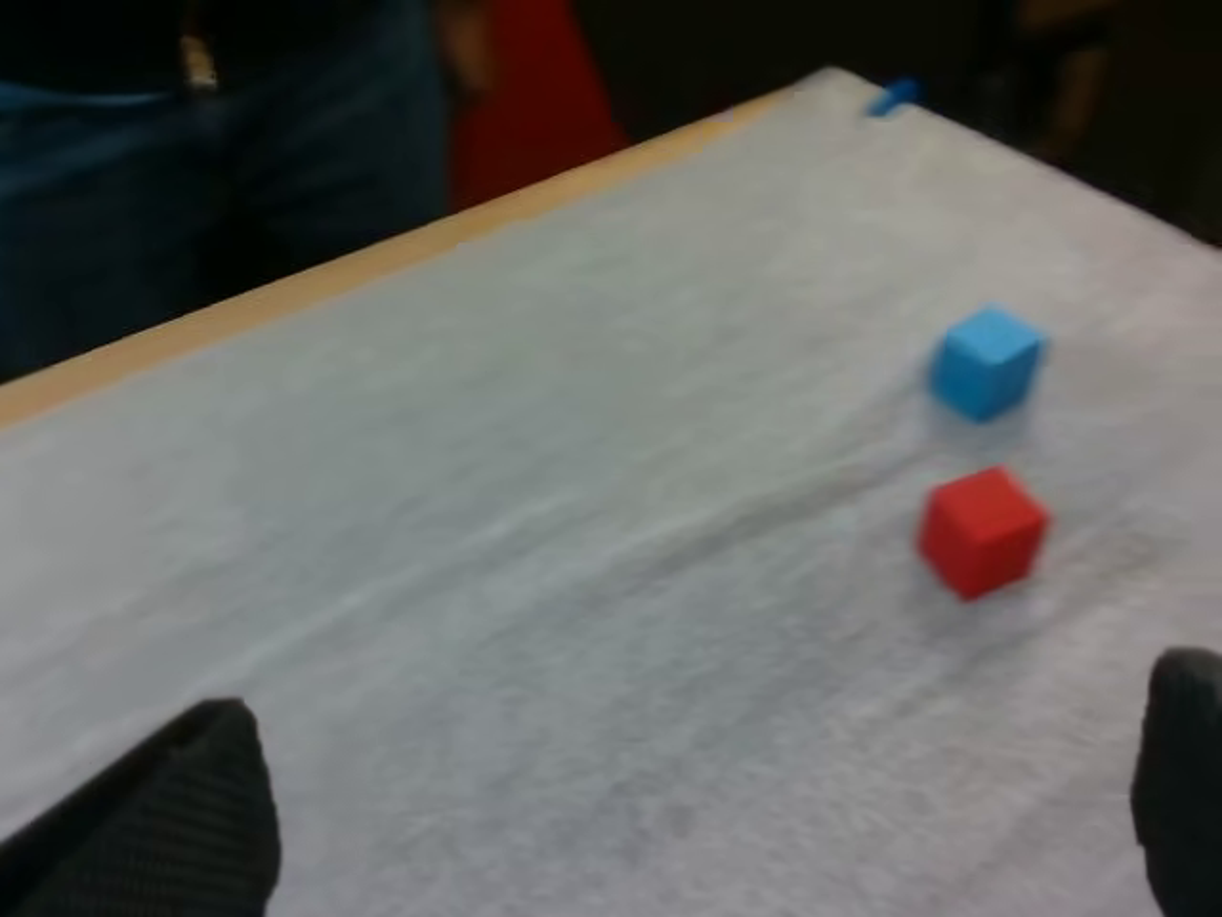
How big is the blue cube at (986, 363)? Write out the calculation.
Real size ≈ 5.7 cm
Edge pixels: (961, 411), (1013, 315)
Apparent size = √((1013 - 961)² + (411 - 315)²) = 109 px
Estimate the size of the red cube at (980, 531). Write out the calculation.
Real size ≈ 5.8 cm
Edge pixels: (937, 487), (1024, 575)
Apparent size = √((1024 - 937)² + (575 - 487)²) = 124 px
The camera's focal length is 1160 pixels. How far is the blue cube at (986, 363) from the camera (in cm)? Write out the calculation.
Depth = focal length · real size / apparent size = 1160 · 5.7 / 109 = 60.7 cm
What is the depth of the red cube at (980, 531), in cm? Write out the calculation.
Depth = focal length · real size / apparent size = 1160 · 5.8 / 124 = 54.3 cm
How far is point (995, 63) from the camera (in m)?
1.416
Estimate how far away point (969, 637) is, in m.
0.524
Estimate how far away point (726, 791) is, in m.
0.472
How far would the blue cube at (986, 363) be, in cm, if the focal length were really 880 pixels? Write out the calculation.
Depth = focal length · real size / apparent size = 880 · 5.7 / 109 = 46.0 cm
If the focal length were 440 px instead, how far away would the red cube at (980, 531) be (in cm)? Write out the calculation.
Depth = focal length · real size / apparent size = 440 · 5.8 / 124 = 20.6 cm
